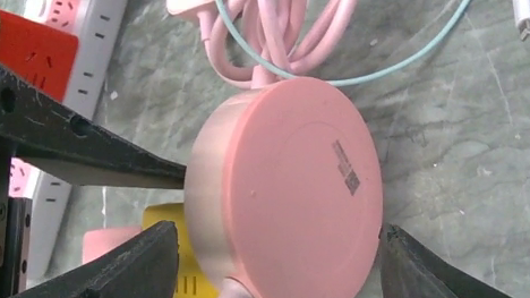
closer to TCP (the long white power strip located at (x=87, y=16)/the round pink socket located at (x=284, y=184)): the round pink socket
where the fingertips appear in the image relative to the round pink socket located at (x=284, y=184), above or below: below
